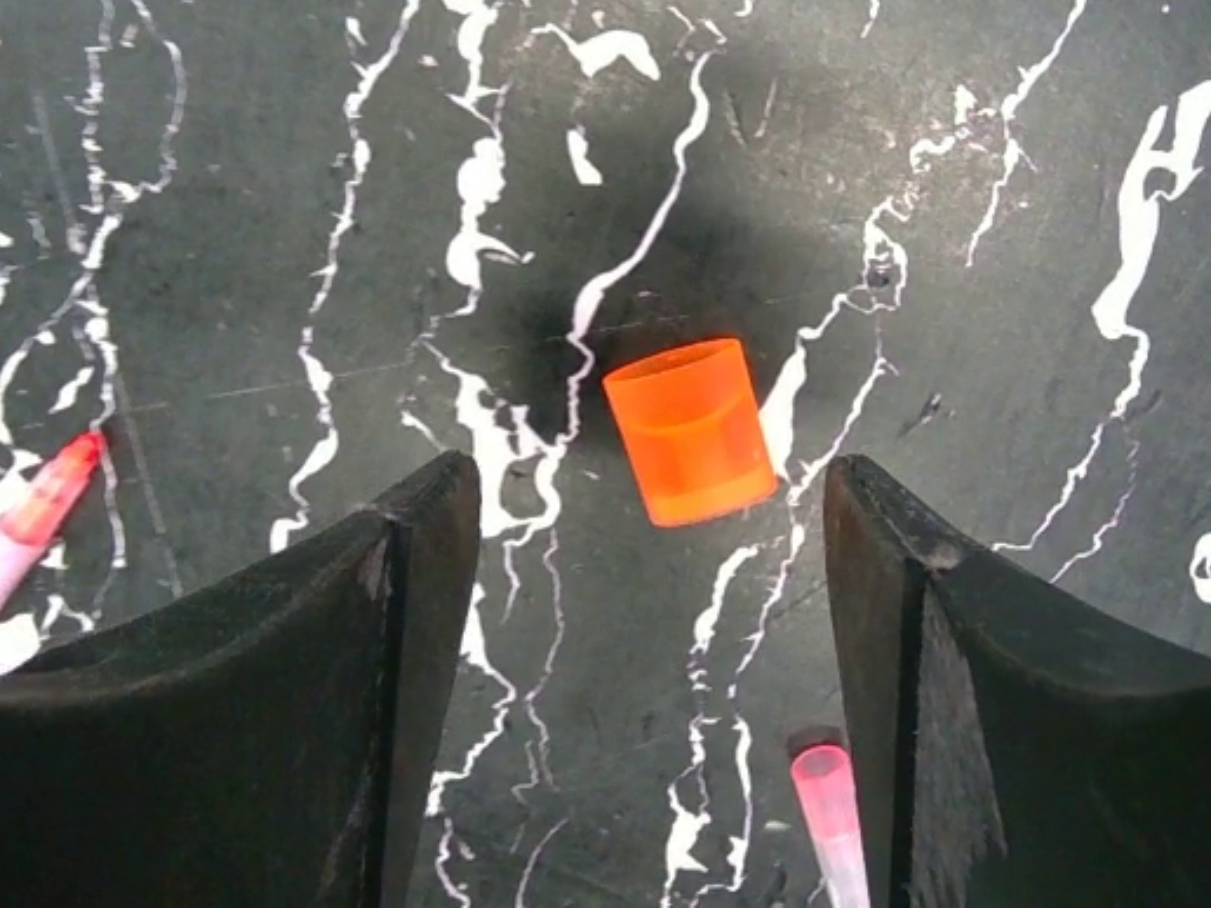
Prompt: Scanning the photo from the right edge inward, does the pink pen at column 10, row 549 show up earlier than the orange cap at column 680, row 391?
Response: no

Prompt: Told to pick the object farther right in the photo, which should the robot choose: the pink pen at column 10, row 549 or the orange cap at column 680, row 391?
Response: the orange cap

